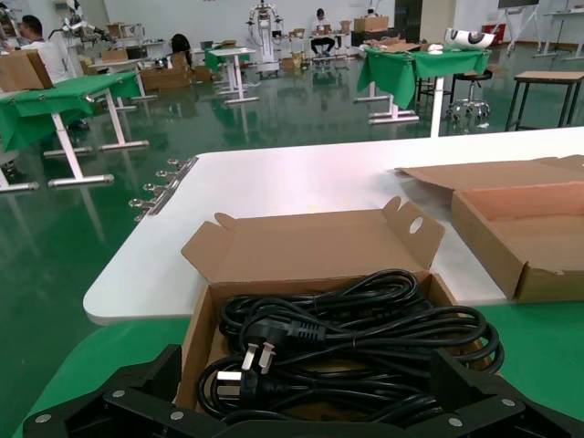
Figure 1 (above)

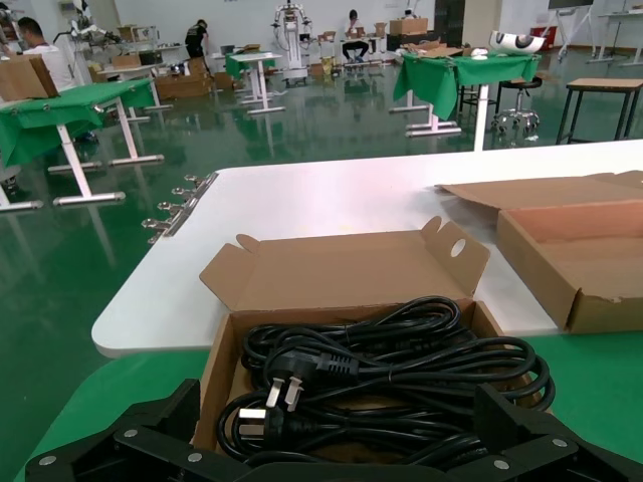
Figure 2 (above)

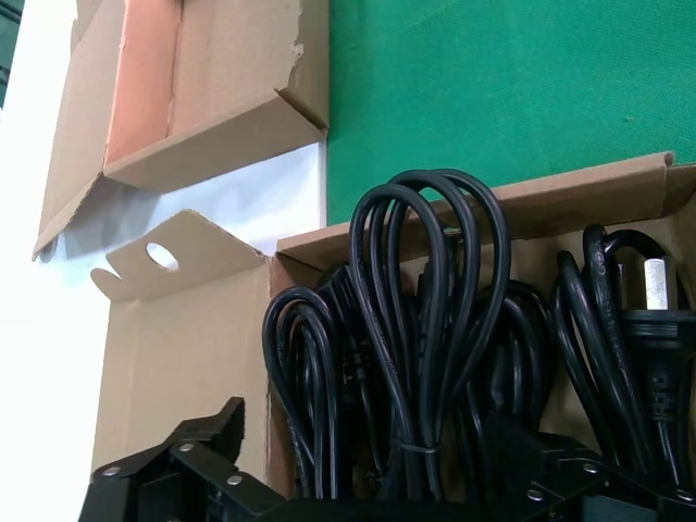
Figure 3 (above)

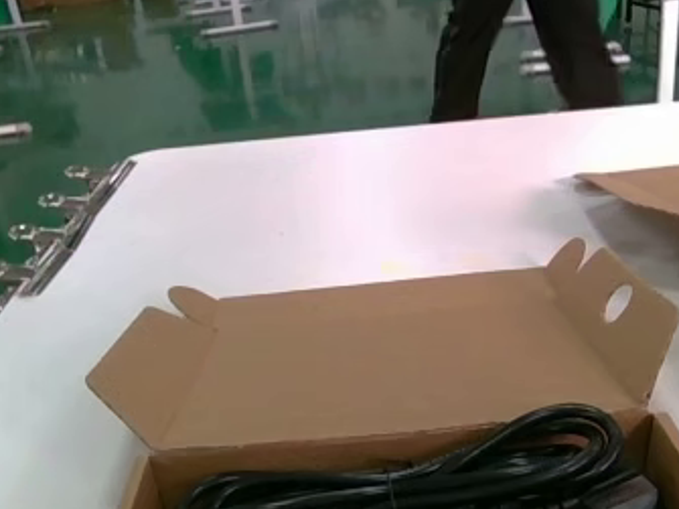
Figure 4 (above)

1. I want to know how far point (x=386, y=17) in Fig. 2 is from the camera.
around 628 centimeters
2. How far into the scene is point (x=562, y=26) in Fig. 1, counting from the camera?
around 526 centimeters
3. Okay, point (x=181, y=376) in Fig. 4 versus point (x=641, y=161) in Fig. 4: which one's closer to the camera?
point (x=181, y=376) in Fig. 4
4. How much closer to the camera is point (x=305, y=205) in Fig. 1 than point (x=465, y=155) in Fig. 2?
26 centimeters
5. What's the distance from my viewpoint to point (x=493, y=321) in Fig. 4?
around 49 centimeters
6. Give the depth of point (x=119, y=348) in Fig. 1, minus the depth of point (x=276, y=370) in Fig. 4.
-8 centimeters
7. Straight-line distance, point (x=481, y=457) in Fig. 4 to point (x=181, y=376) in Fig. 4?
around 18 centimeters
